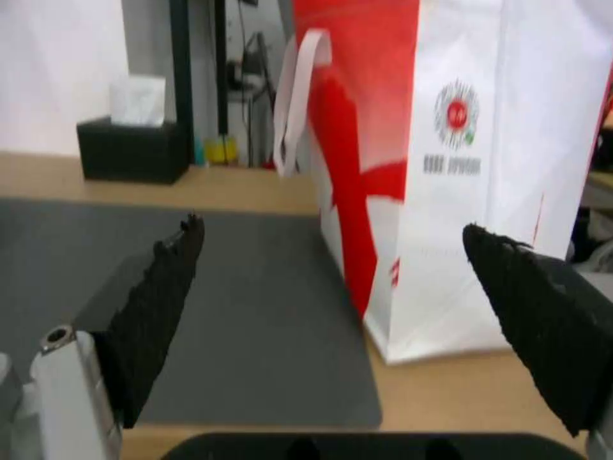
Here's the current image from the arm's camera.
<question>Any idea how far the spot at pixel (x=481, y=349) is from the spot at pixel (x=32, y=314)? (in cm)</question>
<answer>About 50.3cm.</answer>
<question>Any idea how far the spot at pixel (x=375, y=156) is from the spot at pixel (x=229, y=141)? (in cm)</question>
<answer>About 91.6cm.</answer>
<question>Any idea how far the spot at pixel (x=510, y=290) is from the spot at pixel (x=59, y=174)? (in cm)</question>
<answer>About 91.0cm.</answer>
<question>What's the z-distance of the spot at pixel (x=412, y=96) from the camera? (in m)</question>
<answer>I'd estimate 0.267m.</answer>
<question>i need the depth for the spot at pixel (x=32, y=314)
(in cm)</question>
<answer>35.4cm or so.</answer>
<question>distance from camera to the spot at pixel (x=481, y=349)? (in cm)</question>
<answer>It's 33.5cm away.</answer>
